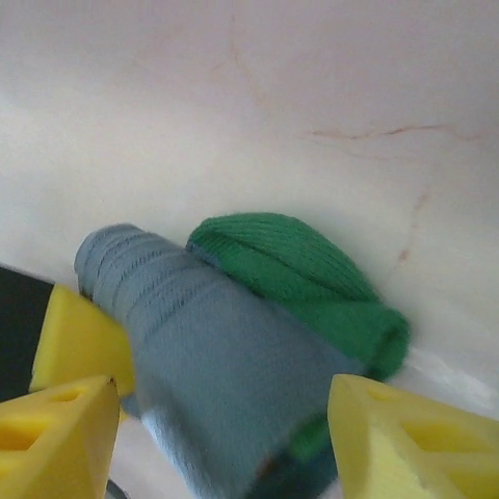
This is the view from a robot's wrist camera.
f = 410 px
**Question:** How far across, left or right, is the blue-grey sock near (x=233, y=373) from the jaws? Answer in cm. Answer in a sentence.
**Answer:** The side offset from the fingertips to the blue-grey sock near (x=233, y=373) works out to 0.2 cm right.

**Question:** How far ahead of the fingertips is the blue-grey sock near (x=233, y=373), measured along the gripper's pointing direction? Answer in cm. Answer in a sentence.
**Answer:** The gripper's remaining advance to be level with the blue-grey sock near (x=233, y=373) is 0.9 cm.

